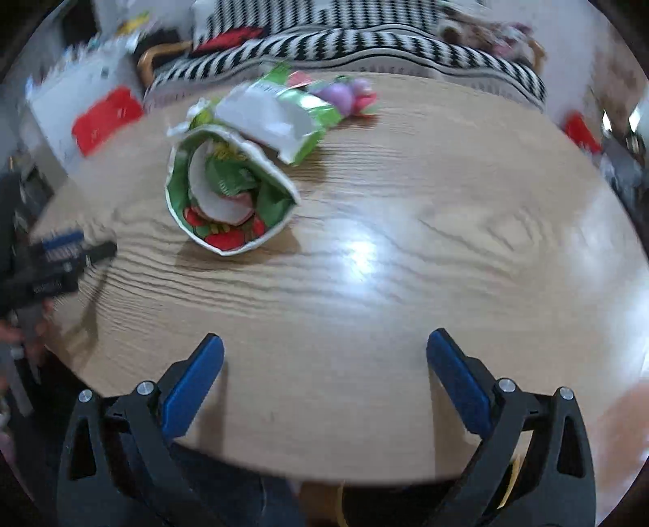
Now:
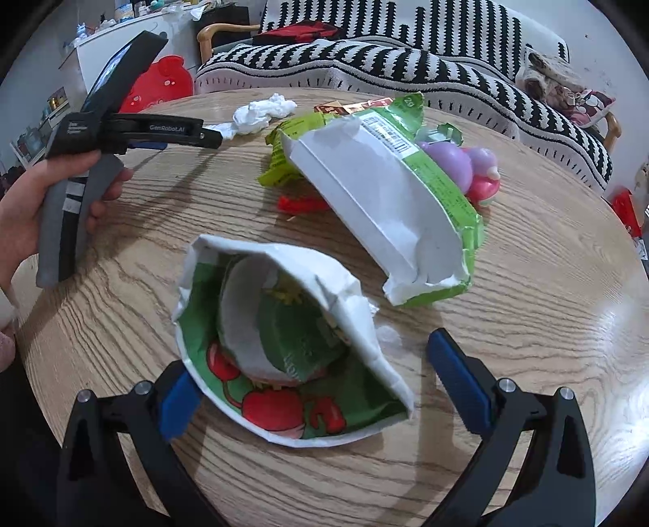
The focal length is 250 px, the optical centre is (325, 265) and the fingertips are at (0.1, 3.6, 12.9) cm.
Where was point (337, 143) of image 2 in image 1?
[237, 98]
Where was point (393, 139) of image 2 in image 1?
[274, 88]
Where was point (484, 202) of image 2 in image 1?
[367, 111]
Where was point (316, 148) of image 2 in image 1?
[227, 104]
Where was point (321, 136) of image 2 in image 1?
[229, 98]
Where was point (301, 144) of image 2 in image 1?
[220, 106]
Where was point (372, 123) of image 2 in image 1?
[260, 84]
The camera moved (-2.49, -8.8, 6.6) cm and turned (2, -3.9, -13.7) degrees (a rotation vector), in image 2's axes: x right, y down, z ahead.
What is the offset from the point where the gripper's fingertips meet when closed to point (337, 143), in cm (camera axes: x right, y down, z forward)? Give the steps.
Match in image 1: (237, 98)
Lens distortion: too large to triangulate
Estimated depth ~ 11.6 cm
Right of the camera ~ 0.6 cm
Down from the camera ~ -6.2 cm
From the fingertips = (right, down, depth) - fingertips = (0.6, -6.2, 11.6) - (0.1, 3.6, 12.9) = (0.5, -9.8, -1.3) cm
Between the fingers? no
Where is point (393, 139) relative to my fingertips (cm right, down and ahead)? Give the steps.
Match in image 1: (274, 88)
Lens distortion: too large to triangulate
Estimated depth ~ 11.9 cm
Right of the camera ~ 3.7 cm
Down from the camera ~ -6.9 cm
From the fingertips = (right, down, depth) - fingertips = (3.7, -6.9, 11.9) - (0.1, 3.6, 12.9) = (3.6, -10.5, -1.0) cm
Between the fingers? no
